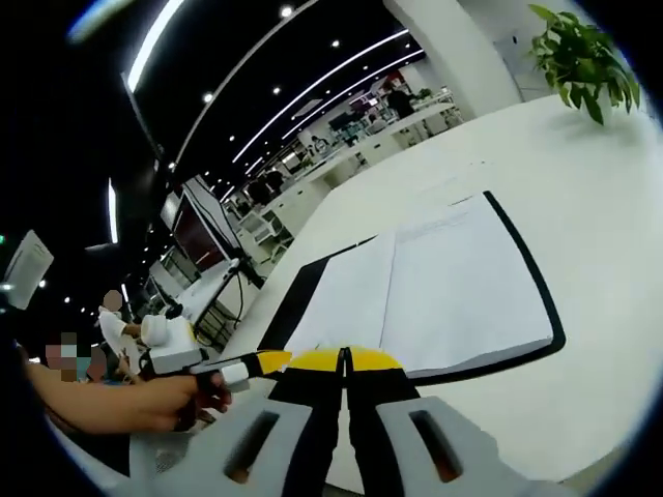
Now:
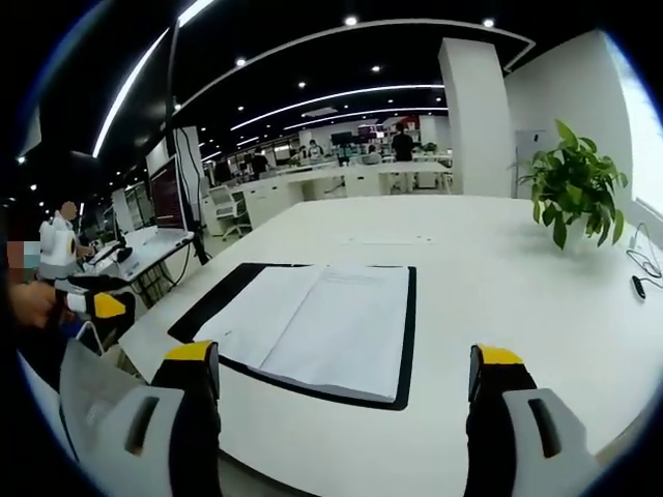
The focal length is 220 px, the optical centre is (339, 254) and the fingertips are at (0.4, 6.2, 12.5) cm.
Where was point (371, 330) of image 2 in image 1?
[487, 269]
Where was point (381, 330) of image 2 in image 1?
[497, 264]
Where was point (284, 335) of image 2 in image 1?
[387, 322]
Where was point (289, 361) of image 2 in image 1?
[410, 350]
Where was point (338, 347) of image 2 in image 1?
[460, 305]
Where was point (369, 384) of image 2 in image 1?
[520, 334]
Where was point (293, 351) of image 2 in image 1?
[408, 335]
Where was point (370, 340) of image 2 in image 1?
[492, 280]
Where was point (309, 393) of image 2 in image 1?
[452, 379]
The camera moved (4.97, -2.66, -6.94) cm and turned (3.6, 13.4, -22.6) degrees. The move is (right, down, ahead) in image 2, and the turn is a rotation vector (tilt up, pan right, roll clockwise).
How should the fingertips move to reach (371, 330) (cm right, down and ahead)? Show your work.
Same point in image 1: (487, 269)
Lens distortion: too large to triangulate
Depth by eye: about 31.0 cm
Right of the camera: about 4.7 cm
Down from the camera: about 11.4 cm
From the fingertips = (right, down, depth) - fingertips = (4.7, 11.4, 31.0) - (0.4, 6.2, 12.5) = (4.3, 5.2, 18.5) cm
Between the fingers? no
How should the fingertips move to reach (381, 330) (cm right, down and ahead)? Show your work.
Same point in image 1: (497, 264)
Lens distortion: too large to triangulate
Depth by eye: about 30.7 cm
Right of the camera: about 6.2 cm
Down from the camera: about 11.3 cm
From the fingertips = (right, down, depth) - fingertips = (6.2, 11.3, 30.7) - (0.4, 6.2, 12.5) = (5.8, 5.1, 18.2) cm
Between the fingers? no
